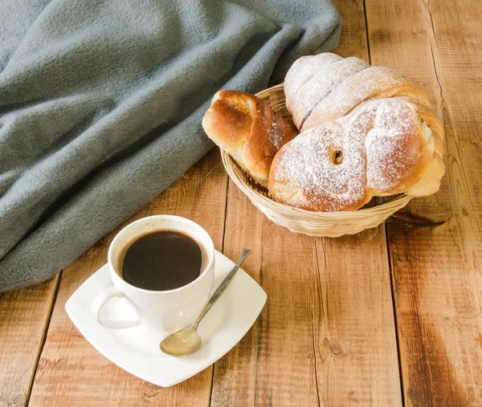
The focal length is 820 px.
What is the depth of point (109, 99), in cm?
79.0
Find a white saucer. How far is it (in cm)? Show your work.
Pixel: (147, 341)
Edges: (84, 336), (256, 317)
Size in pixels = sqrt((256 - 84)^2 + (336 - 317)^2) = 173 px
True size: about 13.2 cm
Depth = focal length * true size / size in pixels = 820 * 13.2 / 173 = 62.6 cm
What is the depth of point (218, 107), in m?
0.70
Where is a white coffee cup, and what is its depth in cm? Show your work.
Pixel: (157, 302)
Edges: (132, 326), (191, 221)
Size in pixels = sqrt((191 - 132)^2 + (326 - 221)^2) = 120 px
True size: about 8.8 cm
Depth = focal length * true size / size in pixels = 820 * 8.8 / 120 = 60.1 cm
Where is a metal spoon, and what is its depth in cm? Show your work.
Pixel: (189, 332)
Edges: (172, 355), (250, 250)
Size in pixels = sqrt((250 - 172)^2 + (355 - 250)^2) = 131 px
True size: about 9.8 cm
Depth = focal length * true size / size in pixels = 820 * 9.8 / 131 = 61.3 cm
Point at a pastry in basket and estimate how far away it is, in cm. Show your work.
Pixel: (361, 157)
Edges: (269, 185), (441, 133)
Size in pixels = sqrt((441 - 269)^2 + (185 - 133)^2) = 180 px
True size: about 14.1 cm
Depth = focal length * true size / size in pixels = 820 * 14.1 / 180 = 64.2 cm
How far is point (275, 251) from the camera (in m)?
0.70
